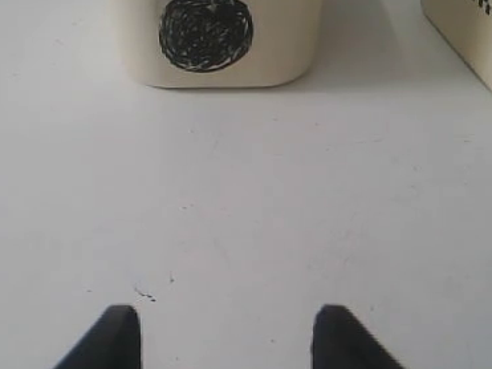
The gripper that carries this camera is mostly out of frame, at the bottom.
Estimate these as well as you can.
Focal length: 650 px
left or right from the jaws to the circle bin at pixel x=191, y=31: left
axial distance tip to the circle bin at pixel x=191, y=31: 36.5 cm
